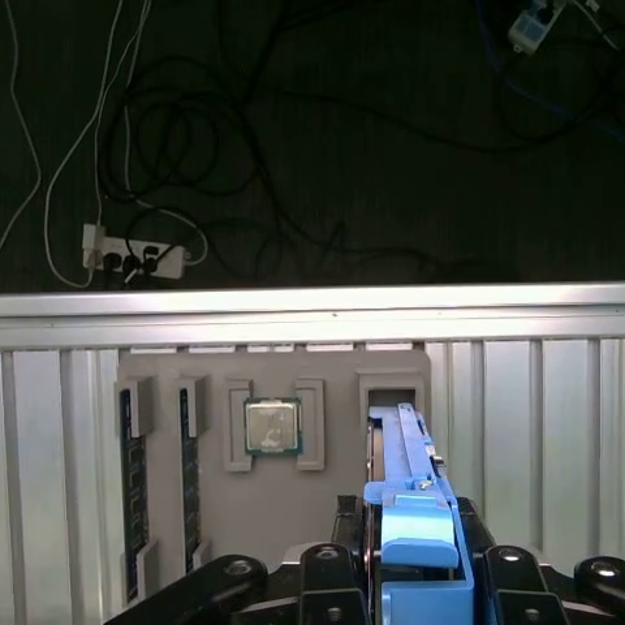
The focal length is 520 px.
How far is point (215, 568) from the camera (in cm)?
10.0
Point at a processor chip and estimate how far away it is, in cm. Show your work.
Location: (274, 419)
Edges: (245, 427), (300, 427)
Span in pixels = 300 − 245 = 55 px
Physical span ≈ 3.5 cm
Depth = focal length × physical span / span in pixels = 520 × 3.5 / 55 = 33.1 cm
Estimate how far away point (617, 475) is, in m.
0.356
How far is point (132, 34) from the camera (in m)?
1.159
